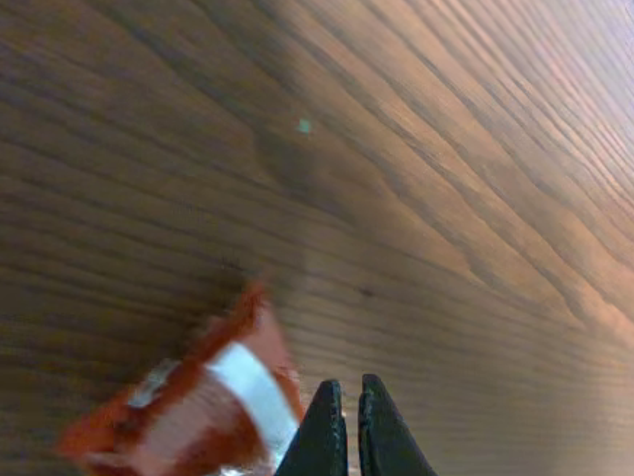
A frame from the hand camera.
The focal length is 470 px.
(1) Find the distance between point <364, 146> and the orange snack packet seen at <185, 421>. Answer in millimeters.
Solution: 89
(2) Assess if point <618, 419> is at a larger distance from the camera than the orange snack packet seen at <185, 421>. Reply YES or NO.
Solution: YES
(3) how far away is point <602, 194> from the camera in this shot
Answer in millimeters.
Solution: 252
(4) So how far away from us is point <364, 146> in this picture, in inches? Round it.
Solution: 6
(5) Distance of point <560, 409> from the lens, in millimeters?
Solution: 225
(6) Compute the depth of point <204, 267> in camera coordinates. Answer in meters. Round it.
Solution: 0.11
